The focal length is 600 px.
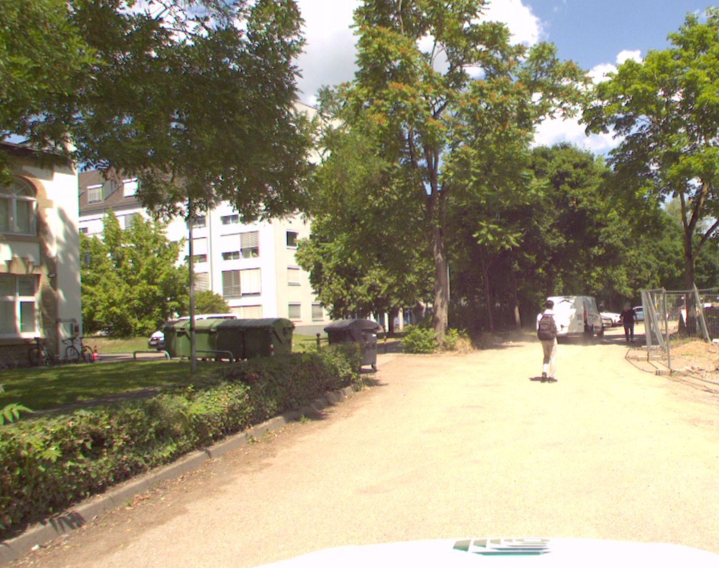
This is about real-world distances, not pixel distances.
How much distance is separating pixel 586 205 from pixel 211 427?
26202mm

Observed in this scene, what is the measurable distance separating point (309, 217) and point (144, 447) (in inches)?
293

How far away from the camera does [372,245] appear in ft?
71.2

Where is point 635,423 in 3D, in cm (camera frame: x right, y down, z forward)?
(374, 187, 739)

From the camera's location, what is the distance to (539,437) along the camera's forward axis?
6.93 meters

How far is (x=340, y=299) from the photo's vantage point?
37.3m

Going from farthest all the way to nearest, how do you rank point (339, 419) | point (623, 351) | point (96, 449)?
point (623, 351) > point (339, 419) > point (96, 449)

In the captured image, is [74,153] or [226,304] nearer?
[74,153]

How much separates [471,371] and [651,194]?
388 inches

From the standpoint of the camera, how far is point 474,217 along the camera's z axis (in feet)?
74.0

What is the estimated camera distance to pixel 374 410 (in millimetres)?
9580

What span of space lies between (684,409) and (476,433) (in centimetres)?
365

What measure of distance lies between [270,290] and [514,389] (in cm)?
4223

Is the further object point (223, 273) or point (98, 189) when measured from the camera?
point (98, 189)

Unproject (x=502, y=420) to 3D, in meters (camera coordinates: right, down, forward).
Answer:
(2.08, 1.93, 8.27)

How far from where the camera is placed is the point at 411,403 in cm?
1028

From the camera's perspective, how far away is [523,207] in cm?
2502

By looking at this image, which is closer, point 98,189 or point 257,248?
point 257,248

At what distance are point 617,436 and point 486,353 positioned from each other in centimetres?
1425

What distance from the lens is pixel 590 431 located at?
717 cm

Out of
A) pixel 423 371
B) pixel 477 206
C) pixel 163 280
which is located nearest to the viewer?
pixel 423 371

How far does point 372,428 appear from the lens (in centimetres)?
818

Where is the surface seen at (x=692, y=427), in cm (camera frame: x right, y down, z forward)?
(435, 185, 700)
